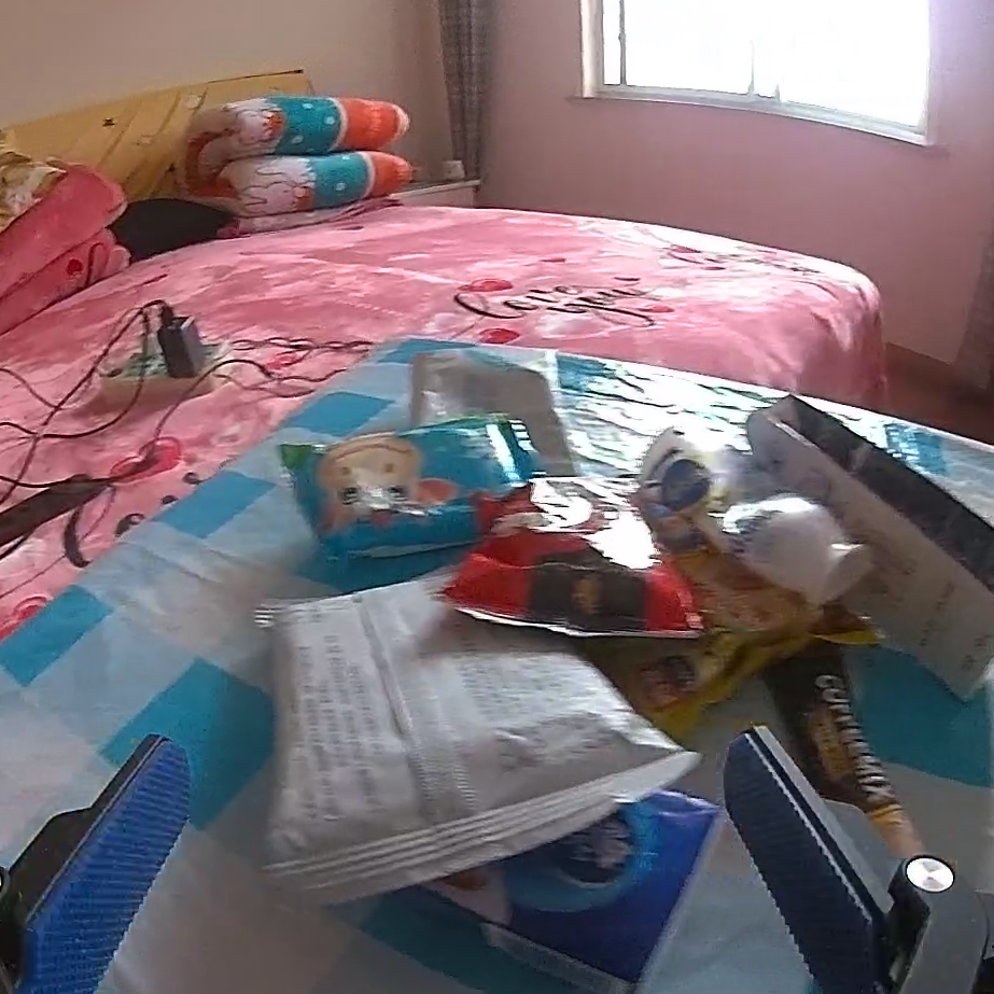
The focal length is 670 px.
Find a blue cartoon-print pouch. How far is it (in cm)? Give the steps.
Location: (431, 486)
Edges: (300, 505), (540, 469)
Span in pixels = √((540 - 300)² + (505 - 469)²) = 243 px
Real span ≈ 10.6 cm
Depth = focal length · real span / span in pixels = 670 · 10.6 / 243 = 29.2 cm
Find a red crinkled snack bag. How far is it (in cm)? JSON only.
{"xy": [568, 558], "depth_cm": 19.8}
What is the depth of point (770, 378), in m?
0.705
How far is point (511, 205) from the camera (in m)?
2.690
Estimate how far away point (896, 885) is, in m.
0.063
